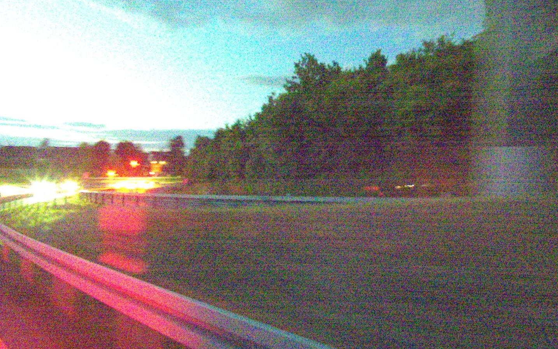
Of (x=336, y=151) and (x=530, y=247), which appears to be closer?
(x=530, y=247)

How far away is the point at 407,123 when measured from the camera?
28389 mm

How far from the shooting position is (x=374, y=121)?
31604mm

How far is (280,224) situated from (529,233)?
3.42m

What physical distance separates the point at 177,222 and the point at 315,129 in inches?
996

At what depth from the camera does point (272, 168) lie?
1475 inches

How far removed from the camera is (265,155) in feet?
123

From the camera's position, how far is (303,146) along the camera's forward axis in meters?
34.2

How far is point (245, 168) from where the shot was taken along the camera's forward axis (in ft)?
142

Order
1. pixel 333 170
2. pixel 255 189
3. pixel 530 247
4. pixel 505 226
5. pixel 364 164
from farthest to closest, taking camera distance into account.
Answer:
pixel 255 189 → pixel 333 170 → pixel 364 164 → pixel 505 226 → pixel 530 247

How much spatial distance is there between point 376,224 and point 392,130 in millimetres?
25302

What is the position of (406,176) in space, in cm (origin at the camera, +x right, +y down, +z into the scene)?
(859, 11, 2616)

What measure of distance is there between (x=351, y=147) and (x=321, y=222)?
2471cm

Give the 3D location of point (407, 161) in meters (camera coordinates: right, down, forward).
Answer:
(8.97, -0.89, 27.10)

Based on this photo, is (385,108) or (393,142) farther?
(385,108)

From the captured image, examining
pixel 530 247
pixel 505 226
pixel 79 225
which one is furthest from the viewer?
pixel 79 225

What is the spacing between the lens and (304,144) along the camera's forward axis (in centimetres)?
3352

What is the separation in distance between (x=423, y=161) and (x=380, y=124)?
545 cm

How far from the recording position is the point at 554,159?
74.7 feet

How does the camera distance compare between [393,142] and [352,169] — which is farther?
[352,169]

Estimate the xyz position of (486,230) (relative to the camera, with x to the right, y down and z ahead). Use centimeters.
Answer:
(235, 61, 440)

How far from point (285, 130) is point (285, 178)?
4228 millimetres

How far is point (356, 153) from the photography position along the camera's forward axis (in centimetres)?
2933
